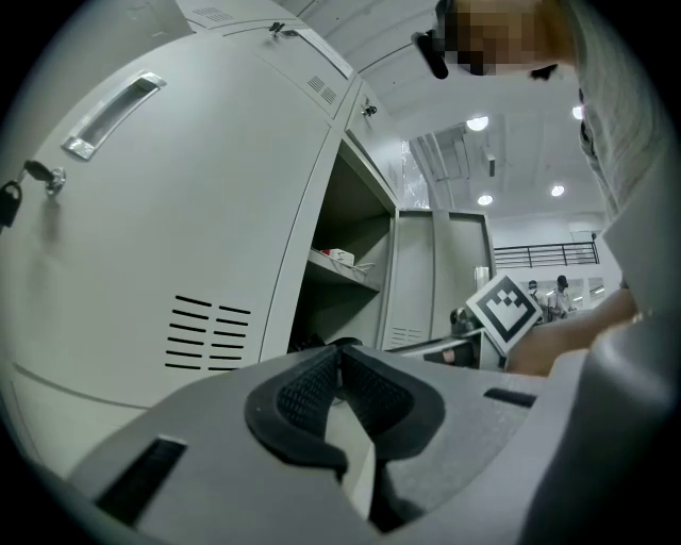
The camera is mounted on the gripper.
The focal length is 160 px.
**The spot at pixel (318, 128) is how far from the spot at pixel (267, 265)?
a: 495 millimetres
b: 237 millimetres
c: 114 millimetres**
b

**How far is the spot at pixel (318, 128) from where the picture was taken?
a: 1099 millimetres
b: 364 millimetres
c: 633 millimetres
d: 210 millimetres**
d

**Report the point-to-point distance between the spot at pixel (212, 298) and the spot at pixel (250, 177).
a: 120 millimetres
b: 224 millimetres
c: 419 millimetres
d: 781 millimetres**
a

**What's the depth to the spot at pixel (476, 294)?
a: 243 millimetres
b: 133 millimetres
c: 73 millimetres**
b

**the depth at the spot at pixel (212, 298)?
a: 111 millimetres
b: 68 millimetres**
a

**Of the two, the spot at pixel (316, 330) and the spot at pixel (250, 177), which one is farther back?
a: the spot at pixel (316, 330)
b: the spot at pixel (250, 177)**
a

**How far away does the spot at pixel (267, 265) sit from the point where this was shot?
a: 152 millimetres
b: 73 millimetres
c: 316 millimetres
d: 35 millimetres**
a

